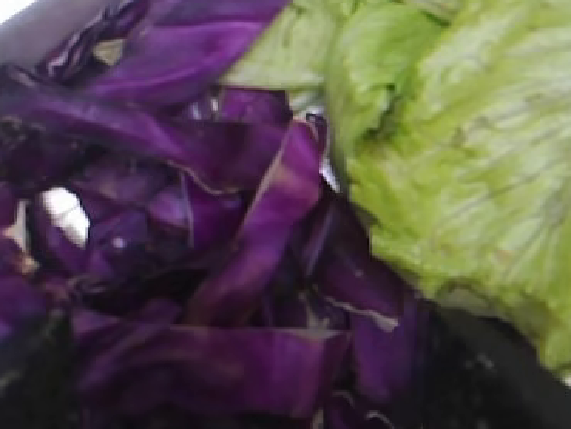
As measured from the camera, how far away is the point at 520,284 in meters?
0.162

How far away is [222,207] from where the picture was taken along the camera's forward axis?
0.526ft

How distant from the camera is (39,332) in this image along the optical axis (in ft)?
0.348

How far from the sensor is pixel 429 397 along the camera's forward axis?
119 millimetres

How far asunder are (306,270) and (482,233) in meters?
0.039

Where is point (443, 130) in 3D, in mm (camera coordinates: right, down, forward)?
(33, -18, 160)

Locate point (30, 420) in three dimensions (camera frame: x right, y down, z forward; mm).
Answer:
(-33, 27, 98)

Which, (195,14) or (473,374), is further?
(195,14)

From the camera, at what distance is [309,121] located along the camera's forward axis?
0.532 ft

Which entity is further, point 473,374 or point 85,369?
point 85,369

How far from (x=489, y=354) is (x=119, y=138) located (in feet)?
0.282

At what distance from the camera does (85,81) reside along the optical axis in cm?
15.8

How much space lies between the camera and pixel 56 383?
109mm

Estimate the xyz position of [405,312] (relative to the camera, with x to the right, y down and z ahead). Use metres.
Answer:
(0.027, 0.022, 0.174)

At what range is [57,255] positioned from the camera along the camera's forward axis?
169 millimetres

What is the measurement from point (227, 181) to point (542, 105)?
2.68 inches

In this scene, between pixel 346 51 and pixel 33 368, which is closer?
pixel 33 368

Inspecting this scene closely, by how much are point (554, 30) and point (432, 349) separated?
78 mm

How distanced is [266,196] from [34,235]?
55 mm

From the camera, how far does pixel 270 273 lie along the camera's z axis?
15.9 cm
